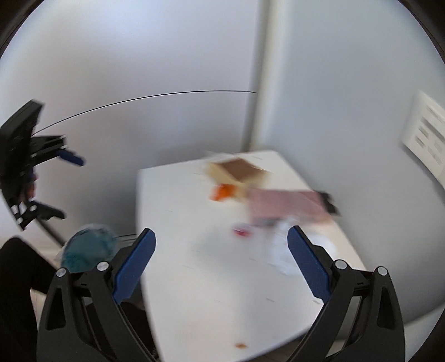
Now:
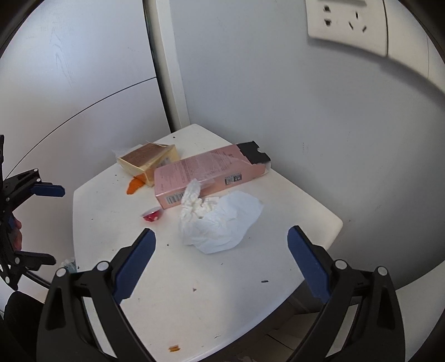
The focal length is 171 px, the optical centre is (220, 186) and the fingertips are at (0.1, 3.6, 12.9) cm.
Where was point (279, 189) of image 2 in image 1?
[335, 237]
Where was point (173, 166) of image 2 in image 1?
[273, 194]
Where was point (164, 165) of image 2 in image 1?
[257, 186]
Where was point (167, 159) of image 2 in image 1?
[261, 182]
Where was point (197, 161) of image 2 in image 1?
[294, 198]
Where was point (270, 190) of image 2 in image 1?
[330, 235]
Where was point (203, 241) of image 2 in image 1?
[285, 264]
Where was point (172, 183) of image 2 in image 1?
[271, 209]
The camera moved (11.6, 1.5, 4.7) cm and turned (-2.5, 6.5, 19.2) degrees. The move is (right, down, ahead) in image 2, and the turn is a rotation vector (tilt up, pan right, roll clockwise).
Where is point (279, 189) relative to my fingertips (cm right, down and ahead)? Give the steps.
Same point in image 1: (335, 237)
Lens distortion: too large to triangulate
Depth by eye ≈ 26.8 cm
Right of the camera ≈ 9.6 cm
Down from the camera ≈ 0.4 cm
Offset = (right, down, depth) − fingertips = (9.6, 0.4, 26.8) − (0.1, 3.6, 12.9) = (9.5, -3.2, 13.9) cm
Between the fingers? no
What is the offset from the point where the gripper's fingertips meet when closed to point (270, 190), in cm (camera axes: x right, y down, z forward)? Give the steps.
Same point in image 1: (330, 235)
Lens distortion: too large to triangulate
Depth by eye ≈ 26.9 cm
Right of the camera ≈ 8.1 cm
Down from the camera ≈ 0.5 cm
Offset = (right, down, depth) − fingertips = (8.1, 0.5, 26.9) − (0.1, 3.6, 12.9) = (8.0, -3.1, 14.0) cm
Between the fingers? no
